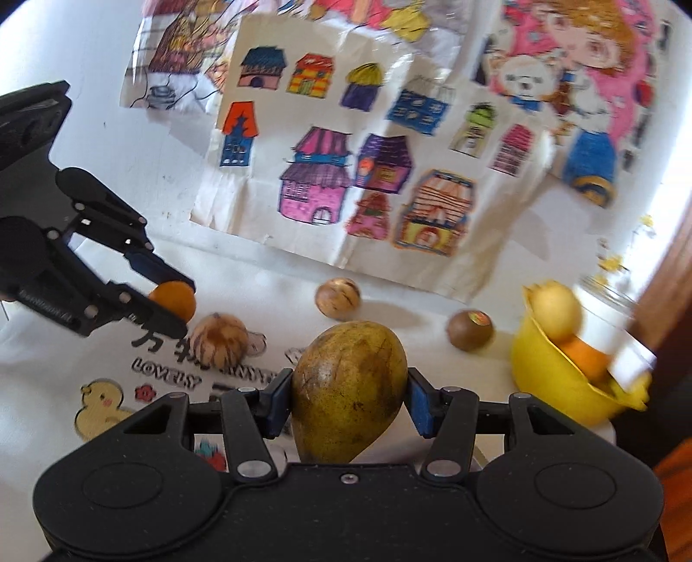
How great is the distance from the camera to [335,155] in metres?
0.317

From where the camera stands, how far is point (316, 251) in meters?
0.375

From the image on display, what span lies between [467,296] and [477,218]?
0.377 feet

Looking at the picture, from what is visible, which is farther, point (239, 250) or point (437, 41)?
point (239, 250)

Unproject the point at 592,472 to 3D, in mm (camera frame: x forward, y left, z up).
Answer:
(43, -48, -34)

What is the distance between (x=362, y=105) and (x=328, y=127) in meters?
0.042

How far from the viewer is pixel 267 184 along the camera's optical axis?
0.340 meters

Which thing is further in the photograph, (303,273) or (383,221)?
(303,273)

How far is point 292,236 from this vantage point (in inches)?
14.42

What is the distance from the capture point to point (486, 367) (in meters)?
0.368

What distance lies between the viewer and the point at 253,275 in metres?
0.381

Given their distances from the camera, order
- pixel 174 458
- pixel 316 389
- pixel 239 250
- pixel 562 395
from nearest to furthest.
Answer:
pixel 174 458, pixel 316 389, pixel 562 395, pixel 239 250

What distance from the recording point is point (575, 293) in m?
0.286

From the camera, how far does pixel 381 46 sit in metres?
0.241

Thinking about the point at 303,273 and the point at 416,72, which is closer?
the point at 416,72

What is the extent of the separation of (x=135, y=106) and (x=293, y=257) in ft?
0.947

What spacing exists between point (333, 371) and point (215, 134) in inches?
12.37

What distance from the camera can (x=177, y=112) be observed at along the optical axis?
0.289m

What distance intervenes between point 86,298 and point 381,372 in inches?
6.24

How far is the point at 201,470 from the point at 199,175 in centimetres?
37.1

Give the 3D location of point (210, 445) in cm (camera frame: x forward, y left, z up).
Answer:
(20.8, 10.4, -11.0)

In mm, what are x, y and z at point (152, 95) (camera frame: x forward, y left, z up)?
(272, 232, 239)

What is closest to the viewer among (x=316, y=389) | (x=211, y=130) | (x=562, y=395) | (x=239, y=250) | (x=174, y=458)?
(x=174, y=458)
